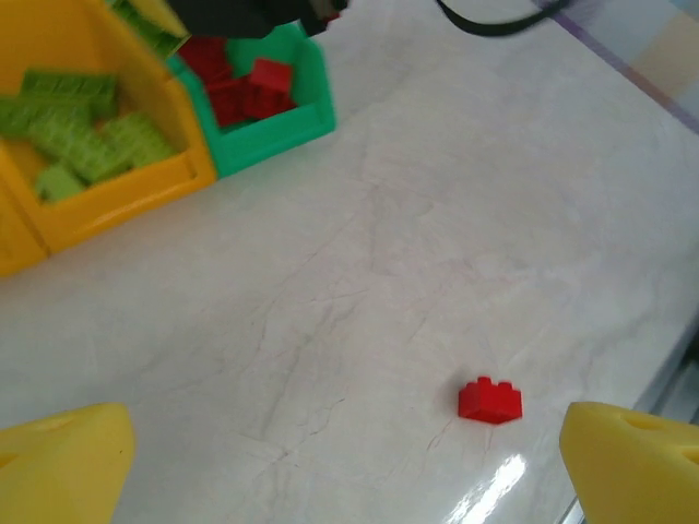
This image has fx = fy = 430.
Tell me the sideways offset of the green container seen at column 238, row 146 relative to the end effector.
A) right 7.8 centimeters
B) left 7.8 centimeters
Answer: B
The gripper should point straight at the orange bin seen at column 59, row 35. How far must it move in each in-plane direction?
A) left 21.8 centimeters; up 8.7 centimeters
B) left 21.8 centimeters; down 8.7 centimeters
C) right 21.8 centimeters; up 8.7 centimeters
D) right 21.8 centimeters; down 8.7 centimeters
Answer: A
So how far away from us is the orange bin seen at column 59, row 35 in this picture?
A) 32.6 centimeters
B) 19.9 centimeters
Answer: A
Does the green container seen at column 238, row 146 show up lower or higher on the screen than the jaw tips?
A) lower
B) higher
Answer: B
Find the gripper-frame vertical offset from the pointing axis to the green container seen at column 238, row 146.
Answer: Up 1.0 centimeters.
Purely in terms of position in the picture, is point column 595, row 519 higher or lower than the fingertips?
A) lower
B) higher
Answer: A
